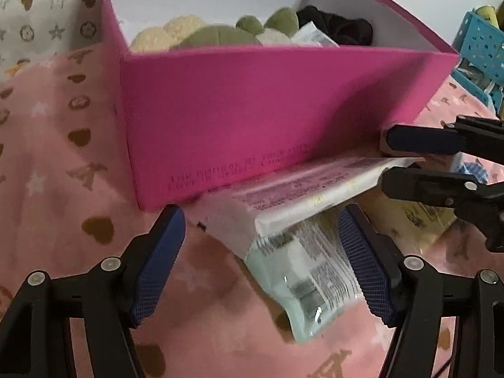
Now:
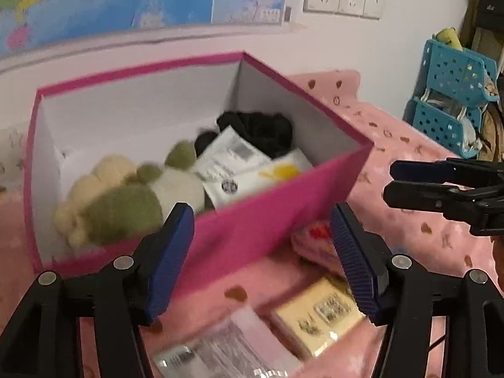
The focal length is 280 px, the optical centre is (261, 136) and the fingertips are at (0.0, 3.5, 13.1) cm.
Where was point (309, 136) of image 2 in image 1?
[389, 42]
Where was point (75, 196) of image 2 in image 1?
[141, 46]
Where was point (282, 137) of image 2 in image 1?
[364, 39]
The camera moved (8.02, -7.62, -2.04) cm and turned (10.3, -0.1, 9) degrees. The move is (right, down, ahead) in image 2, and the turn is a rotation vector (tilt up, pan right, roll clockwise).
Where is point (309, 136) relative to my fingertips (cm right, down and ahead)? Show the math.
Same point in image 1: (389, 42)
Lens distortion: too large to triangulate
Estimated depth ≈ 32.7 cm
Right of the camera = (x - centre x) * depth / focal length = (309 - 261) * 32.7 / 280 = 5.6 cm
Down from the camera = (y - centre y) * depth / focal length = (136 - 136) * 32.7 / 280 = 0.0 cm
From the fingertips = (right, down, depth) - fingertips = (5.6, 0.0, 32.7) - (0.0, 3.5, 13.1) = (5.6, -3.5, 19.6) cm
Would the fingertips close on that exact spot? no
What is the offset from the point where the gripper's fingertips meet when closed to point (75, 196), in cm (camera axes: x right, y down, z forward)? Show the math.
Same point in image 1: (141, 46)
Lens distortion: too large to triangulate
Estimated depth ≈ 22.3 cm
Right of the camera ≈ -18.0 cm
Down from the camera ≈ 5.8 cm
From the fingertips = (right, down, depth) - fingertips = (-18.0, 5.8, 22.3) - (0.0, 3.5, 13.1) = (-18.0, 2.3, 9.2) cm
Would the fingertips close on that exact spot? no
